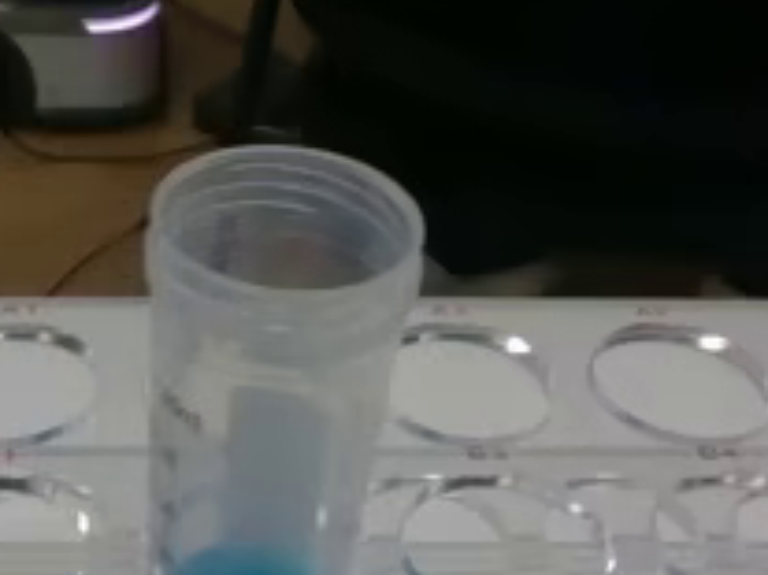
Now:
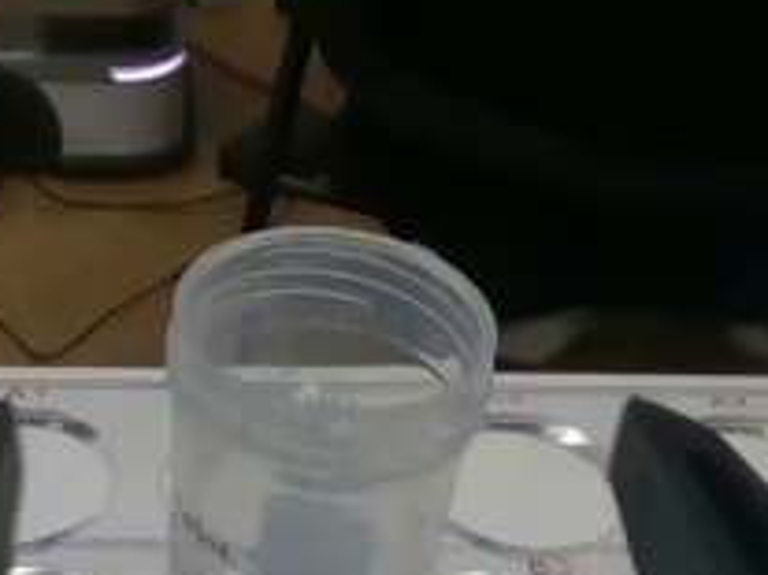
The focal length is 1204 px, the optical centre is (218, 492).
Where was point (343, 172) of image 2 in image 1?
[315, 121]
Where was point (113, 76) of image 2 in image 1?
[86, 27]
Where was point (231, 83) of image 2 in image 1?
[205, 34]
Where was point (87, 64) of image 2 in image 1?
[59, 16]
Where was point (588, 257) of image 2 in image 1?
[556, 203]
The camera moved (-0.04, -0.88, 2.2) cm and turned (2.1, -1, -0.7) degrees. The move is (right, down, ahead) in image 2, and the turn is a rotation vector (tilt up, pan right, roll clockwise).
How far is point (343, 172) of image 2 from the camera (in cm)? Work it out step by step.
Match in image 1: (315, 121)
Lens distortion: small
With the camera's turn undone = (315, 121) rotated by (-2.1, 1, 0.7) degrees = (339, 170)
Shift in x = 339 − 343 = -4 px, too small to triangulate
Depth by eye ≈ 98.5 cm
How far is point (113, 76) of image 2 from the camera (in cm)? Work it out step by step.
Match in image 1: (86, 27)
Lens distortion: small
With the camera's turn undone = (86, 27) rotated by (-2.1, 1, 0.7) degrees = (114, 76)
Shift in x = 114 − 113 = 1 px, too small to triangulate
Depth by eye ≈ 170.1 cm
